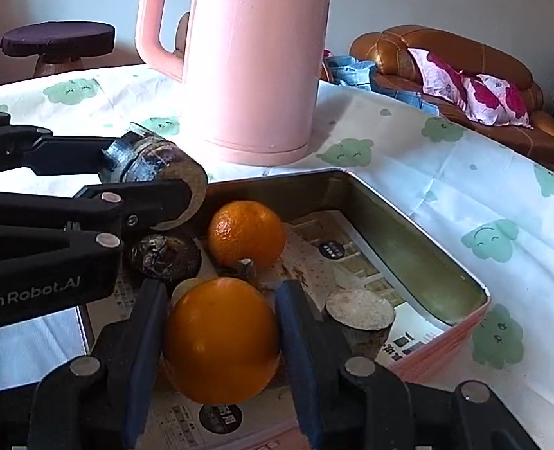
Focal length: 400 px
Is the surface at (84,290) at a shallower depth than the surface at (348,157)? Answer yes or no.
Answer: Yes.
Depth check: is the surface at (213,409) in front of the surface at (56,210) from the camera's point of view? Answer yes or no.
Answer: No.
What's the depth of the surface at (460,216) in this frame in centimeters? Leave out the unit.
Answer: 35.0
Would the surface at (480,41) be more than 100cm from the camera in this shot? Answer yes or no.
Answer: Yes.
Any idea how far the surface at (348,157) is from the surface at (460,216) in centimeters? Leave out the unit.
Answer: 13.3
